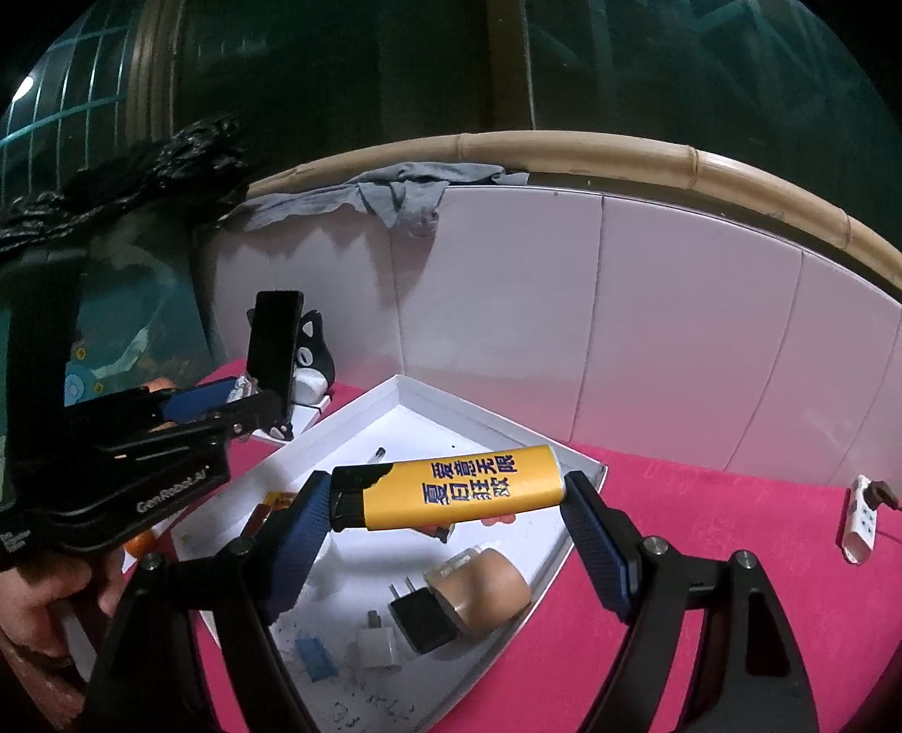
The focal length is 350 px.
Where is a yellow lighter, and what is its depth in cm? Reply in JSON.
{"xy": [468, 491], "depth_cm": 10.5}
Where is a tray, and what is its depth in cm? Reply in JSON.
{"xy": [485, 420], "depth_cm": 34.0}
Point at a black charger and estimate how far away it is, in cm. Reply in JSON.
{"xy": [420, 618], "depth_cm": 19.0}
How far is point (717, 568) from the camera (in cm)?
5.8
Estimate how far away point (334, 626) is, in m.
0.195
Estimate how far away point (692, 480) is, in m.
0.283
